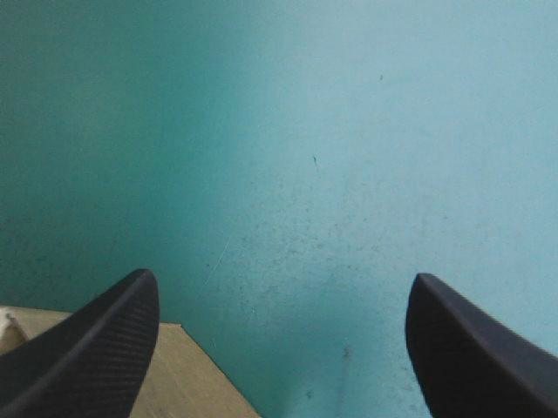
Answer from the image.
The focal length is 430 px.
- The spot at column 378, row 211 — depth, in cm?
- 32.7 cm
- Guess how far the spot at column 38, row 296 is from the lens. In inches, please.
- 13.4 in
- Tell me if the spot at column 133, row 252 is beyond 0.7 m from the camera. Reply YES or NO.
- NO
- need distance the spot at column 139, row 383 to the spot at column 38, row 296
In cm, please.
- 27.8 cm
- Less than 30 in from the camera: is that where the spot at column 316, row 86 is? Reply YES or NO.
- YES
